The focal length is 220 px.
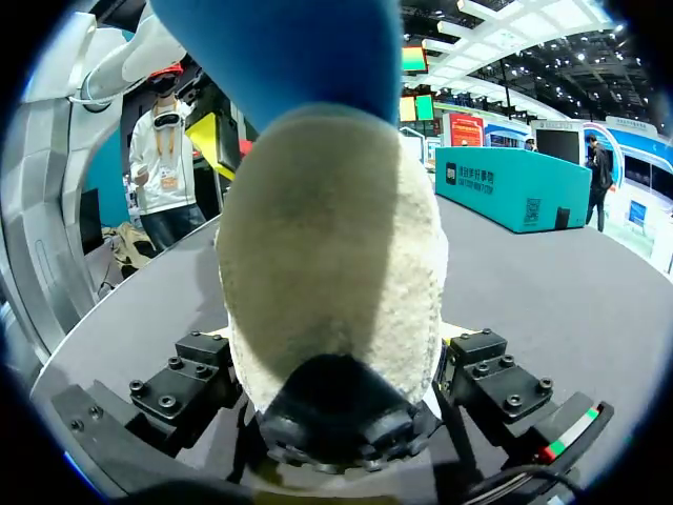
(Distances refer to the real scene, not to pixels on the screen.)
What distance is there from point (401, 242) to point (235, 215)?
0.152ft

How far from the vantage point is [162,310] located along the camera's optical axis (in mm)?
168

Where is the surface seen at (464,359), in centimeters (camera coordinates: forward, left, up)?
(6.2, -4.4, -4.1)

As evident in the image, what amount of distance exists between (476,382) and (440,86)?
8321mm

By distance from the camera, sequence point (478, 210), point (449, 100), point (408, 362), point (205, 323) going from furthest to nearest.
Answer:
point (449, 100)
point (478, 210)
point (205, 323)
point (408, 362)

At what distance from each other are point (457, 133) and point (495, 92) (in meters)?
2.90

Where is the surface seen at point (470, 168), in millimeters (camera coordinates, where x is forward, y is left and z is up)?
(404, -286, 160)

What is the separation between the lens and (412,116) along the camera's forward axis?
6221 mm

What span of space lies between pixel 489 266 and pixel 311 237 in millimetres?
233

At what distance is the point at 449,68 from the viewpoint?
5133 millimetres

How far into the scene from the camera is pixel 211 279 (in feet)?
0.75

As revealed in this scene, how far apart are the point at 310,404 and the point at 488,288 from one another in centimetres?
19.4

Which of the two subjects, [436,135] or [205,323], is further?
[436,135]

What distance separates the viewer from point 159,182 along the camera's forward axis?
0.89 m

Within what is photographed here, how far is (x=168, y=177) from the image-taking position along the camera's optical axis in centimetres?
92.3

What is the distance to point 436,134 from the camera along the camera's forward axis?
6007mm

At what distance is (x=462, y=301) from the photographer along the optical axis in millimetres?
163

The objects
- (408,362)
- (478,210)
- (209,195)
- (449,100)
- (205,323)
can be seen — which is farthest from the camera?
(449,100)

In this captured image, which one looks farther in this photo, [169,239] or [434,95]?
[434,95]

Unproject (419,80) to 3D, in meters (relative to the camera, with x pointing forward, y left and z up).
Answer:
(5.593, -2.656, 5.368)

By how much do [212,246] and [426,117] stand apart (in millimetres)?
7706

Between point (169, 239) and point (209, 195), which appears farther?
point (209, 195)

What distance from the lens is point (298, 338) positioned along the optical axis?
0.05m
